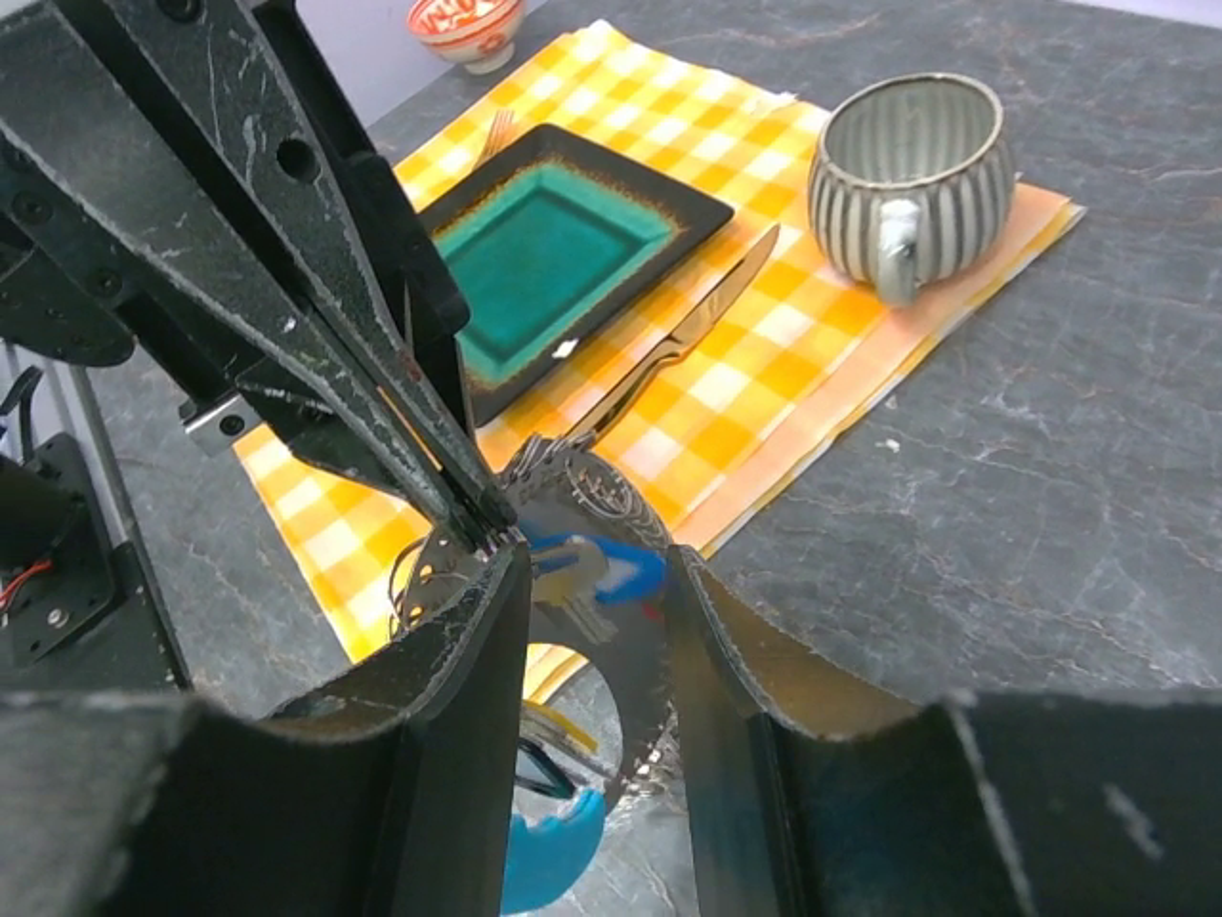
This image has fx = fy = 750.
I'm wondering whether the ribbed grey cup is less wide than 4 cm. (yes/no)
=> No
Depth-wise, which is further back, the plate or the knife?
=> That would be the plate.
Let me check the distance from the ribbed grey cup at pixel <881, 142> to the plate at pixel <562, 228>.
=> That's roughly 21.0 cm.
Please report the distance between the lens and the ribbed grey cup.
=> 39.7 cm or so.
